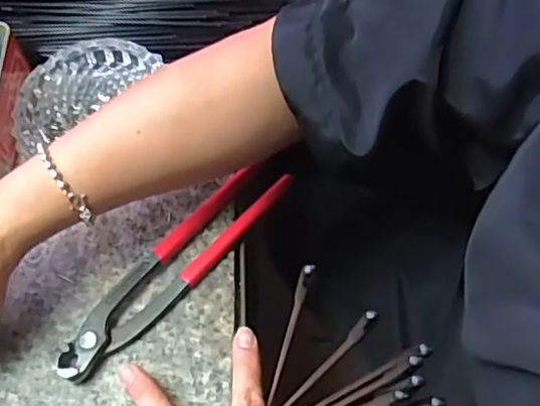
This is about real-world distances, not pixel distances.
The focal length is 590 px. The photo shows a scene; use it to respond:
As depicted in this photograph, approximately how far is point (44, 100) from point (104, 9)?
10.4cm

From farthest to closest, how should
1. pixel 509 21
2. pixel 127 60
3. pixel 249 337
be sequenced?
pixel 127 60 > pixel 249 337 > pixel 509 21

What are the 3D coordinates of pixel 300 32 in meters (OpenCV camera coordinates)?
(0.015, -0.088, 0.316)

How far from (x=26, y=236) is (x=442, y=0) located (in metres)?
0.24

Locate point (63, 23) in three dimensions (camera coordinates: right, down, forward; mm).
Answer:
(-175, -150, 497)

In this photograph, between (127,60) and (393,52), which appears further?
(127,60)

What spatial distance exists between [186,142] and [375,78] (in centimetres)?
10.4

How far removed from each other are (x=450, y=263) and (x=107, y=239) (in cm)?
31.3

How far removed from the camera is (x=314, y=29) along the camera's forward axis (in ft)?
1.02

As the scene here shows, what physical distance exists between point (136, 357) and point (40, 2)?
0.32 m

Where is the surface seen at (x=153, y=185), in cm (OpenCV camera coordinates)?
(-6.7, -1.0, 33.6)

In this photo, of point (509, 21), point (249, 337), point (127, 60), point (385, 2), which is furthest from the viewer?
point (127, 60)

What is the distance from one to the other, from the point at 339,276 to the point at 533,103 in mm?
390

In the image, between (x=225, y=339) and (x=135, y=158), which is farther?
(x=225, y=339)

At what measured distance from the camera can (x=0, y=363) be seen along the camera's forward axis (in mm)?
366

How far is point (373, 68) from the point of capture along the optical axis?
300 millimetres

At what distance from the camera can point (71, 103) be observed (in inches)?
18.15

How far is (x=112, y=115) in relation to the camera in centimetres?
32.8

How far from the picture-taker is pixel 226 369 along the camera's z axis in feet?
1.20

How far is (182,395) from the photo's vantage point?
14.06 inches

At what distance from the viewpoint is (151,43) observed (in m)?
0.50

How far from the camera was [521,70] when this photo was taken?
0.27 metres

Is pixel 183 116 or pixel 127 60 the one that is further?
pixel 127 60
